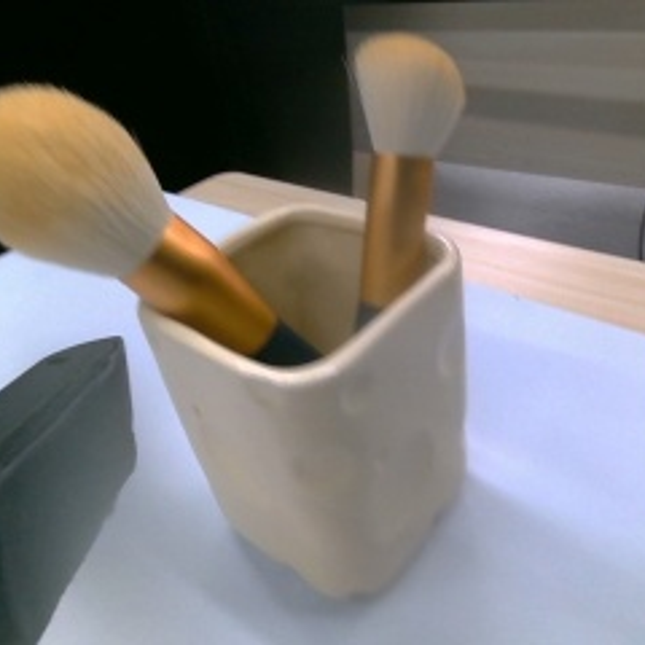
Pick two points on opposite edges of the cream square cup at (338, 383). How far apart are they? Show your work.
True size ≈ 13.4 cm
Edge pixels: (268, 216), (412, 558)
Size in the image = √((412 - 268)² + (558 - 216)²) = 371 px
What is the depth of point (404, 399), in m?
0.168
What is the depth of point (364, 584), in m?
0.197
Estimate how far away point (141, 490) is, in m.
0.259
